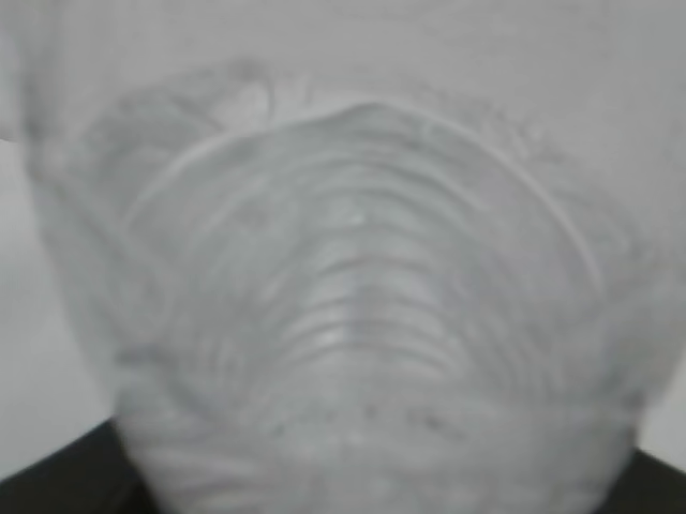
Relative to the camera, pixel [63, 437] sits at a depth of 31.3 cm.
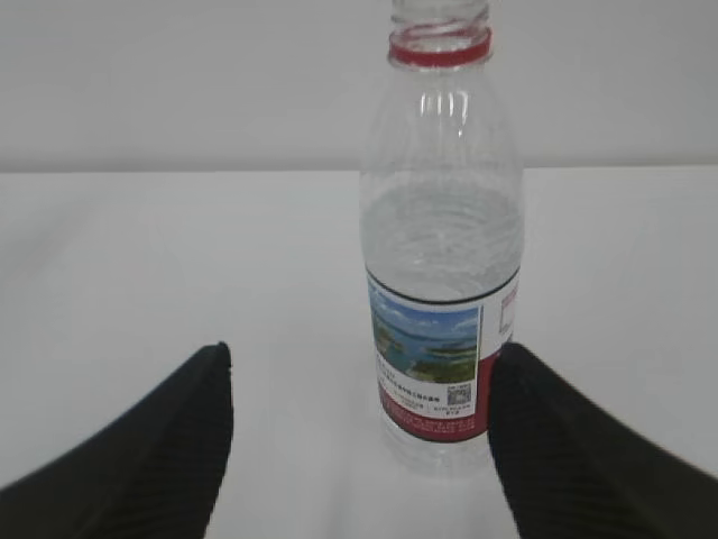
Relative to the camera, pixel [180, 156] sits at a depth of 57.1 cm.
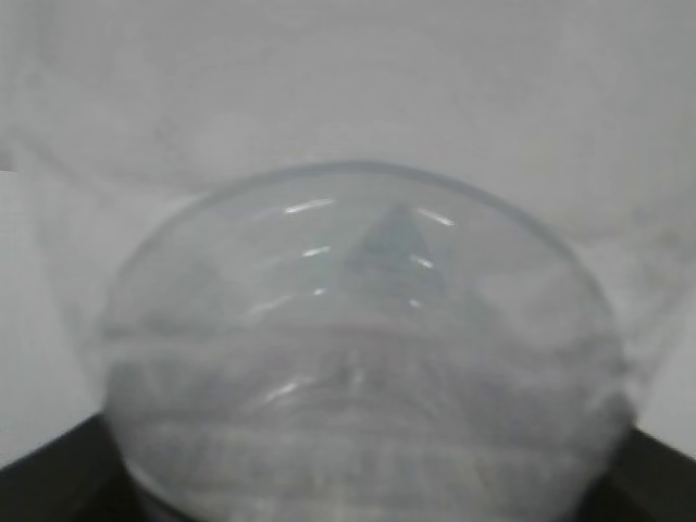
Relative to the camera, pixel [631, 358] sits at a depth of 24.7 cm.
